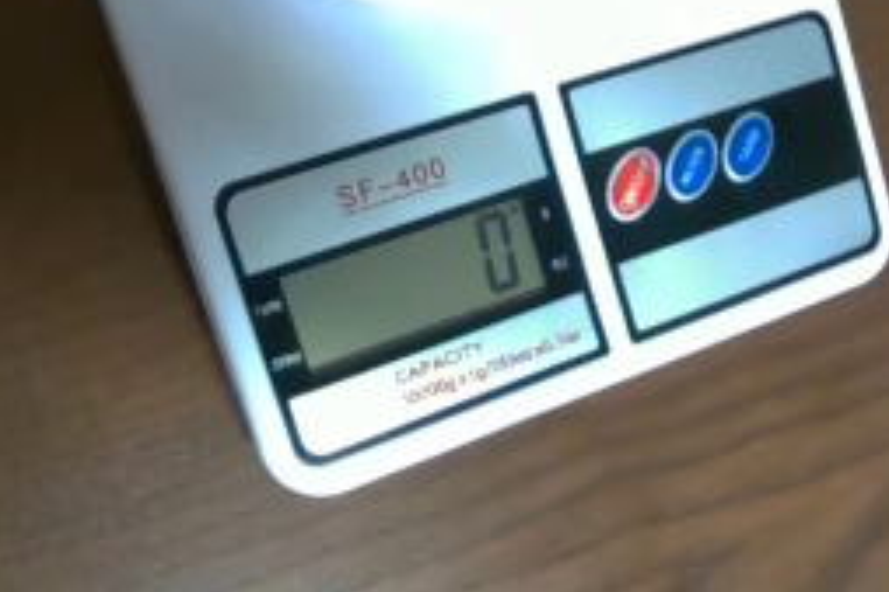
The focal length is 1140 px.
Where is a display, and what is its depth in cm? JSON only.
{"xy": [453, 267], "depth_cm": 22.3}
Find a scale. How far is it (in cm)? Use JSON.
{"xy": [491, 71], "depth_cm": 22.5}
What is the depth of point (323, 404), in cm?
21.5
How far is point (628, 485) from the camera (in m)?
0.250
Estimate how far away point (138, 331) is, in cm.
22.3
